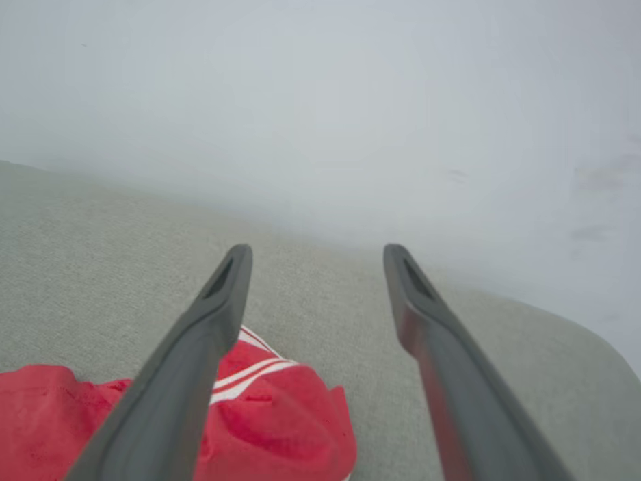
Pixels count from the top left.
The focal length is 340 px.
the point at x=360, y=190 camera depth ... 0.569 metres
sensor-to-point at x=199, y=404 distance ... 0.068 metres
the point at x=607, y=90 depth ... 0.391 metres
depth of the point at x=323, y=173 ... 0.572 metres
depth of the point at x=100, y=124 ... 0.659 metres
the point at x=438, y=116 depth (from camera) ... 0.467 metres
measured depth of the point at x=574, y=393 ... 0.305 metres
